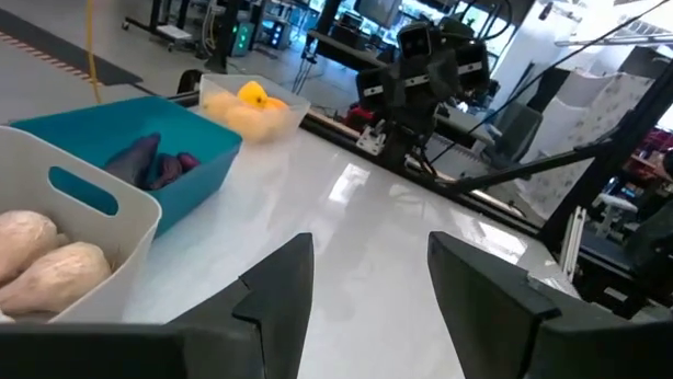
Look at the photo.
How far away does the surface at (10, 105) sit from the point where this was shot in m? ~1.960 metres.
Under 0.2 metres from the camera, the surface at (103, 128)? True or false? False.
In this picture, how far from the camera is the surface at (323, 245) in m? ~0.412 metres.
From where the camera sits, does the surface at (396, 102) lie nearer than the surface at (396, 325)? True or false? False.
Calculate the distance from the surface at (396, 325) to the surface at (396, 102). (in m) ~0.326 metres.
